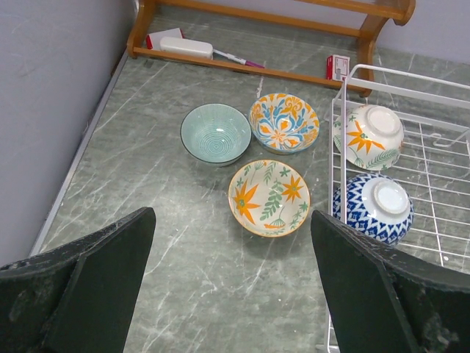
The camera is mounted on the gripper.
**How far does the arm still need to advance before the fingertips are even with the teal bowl at pixel (216, 132)? Reply in plain English.**
29.0 centimeters along the approach axis.

**How far does the arm still need to advance before the fingertips are even with the floral bowl at pixel (374, 128)? Reply in plain English.**
26.1 centimeters along the approach axis.

**How far does the arm still need to advance before the fingertips are even with the cream flowered bowl at pixel (268, 193)? Reply in plain English.**
20.3 centimeters along the approach axis.

**How far does the arm still need to advance before the fingertips are even with the blue-and-white bowl at pixel (380, 212)? Reply in plain English.**
13.0 centimeters along the approach axis.

**Align with the cream flowered bowl at pixel (268, 193): left or right? Reply in plain English.**
I'm going with right.

**Should the end effector go left or right so it's aligned with the floral bowl at pixel (374, 128)? Reply in plain English.**
Right, judging by the image.

**The gripper needs to line up with the blue-and-white bowl at pixel (380, 212); what side-to-side move does that take? Reply in plain English.**
Maybe 19.2 centimeters to the right.

